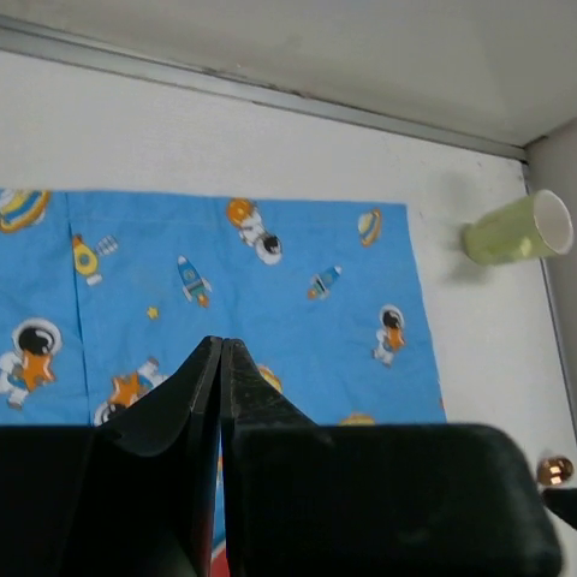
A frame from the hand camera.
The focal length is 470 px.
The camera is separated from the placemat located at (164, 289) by 0.451 m.
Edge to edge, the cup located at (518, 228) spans 0.076 m.
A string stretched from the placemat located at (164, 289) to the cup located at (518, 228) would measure 0.450 m.
